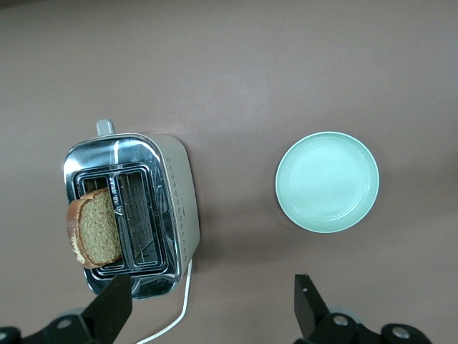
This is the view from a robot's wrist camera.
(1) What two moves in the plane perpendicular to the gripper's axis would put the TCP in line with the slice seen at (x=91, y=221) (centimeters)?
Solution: Go 18.3cm to the left and 2.1cm down.
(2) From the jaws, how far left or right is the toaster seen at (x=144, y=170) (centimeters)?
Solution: It's 11.3cm to the left.
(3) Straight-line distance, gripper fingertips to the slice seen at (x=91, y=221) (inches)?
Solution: I'd put it at 11.1in.
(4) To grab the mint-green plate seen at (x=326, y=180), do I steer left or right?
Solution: That's right.
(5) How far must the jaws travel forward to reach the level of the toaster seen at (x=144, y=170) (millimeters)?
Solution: Looks like 231mm.
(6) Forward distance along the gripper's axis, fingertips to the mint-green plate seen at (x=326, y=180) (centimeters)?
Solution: The mint-green plate seen at (x=326, y=180): 39.2cm.
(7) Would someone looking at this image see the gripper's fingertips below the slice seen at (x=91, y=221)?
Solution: Yes.
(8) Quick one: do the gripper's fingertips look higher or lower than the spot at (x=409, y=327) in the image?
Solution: In the image, the gripper's fingertips appear higher than the spot at (x=409, y=327).
